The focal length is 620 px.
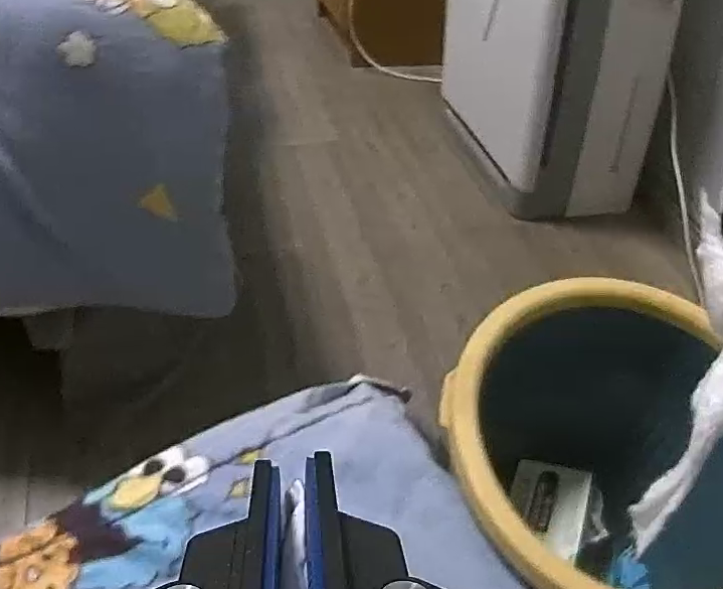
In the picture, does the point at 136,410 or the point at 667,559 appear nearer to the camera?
the point at 667,559

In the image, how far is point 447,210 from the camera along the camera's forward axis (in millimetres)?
958

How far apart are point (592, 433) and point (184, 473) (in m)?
0.35

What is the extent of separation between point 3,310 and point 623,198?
91.3 cm

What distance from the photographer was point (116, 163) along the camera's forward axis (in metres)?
0.44

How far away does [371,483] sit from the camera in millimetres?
332

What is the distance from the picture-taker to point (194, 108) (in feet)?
1.45

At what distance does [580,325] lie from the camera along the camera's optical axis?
1.437ft

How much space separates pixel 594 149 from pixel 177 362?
2.218ft

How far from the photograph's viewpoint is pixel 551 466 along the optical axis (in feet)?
1.72

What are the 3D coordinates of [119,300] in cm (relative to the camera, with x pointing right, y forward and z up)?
(-21.2, 51.4, -0.4)

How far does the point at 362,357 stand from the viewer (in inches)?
28.47

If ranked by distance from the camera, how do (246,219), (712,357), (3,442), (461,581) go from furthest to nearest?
(246,219), (3,442), (712,357), (461,581)

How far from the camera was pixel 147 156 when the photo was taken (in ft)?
1.47

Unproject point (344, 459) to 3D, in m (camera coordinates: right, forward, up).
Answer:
(-0.009, 0.342, -0.093)

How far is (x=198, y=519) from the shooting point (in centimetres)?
30.9

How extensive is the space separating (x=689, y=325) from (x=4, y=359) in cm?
74.3

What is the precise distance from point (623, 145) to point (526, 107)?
179 mm

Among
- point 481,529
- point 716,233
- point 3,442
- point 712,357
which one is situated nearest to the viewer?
point 716,233

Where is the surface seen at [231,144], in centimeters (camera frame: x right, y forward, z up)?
(-23.3, 109.1, 27.6)

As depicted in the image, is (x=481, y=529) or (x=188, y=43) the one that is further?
(x=188, y=43)

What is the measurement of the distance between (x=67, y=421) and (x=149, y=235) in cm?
28.4

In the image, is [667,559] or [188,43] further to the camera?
[667,559]
